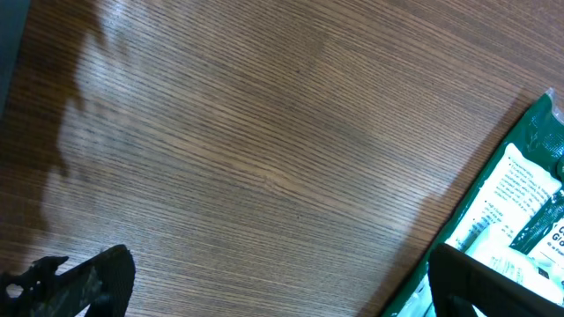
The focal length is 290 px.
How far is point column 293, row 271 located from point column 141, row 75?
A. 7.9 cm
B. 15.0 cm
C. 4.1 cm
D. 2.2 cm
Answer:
B
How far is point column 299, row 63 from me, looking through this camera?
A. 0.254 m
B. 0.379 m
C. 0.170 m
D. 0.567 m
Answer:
C
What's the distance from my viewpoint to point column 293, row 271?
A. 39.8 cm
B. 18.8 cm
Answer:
B
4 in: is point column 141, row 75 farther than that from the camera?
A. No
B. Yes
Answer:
B
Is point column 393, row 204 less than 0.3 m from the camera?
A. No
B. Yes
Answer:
B
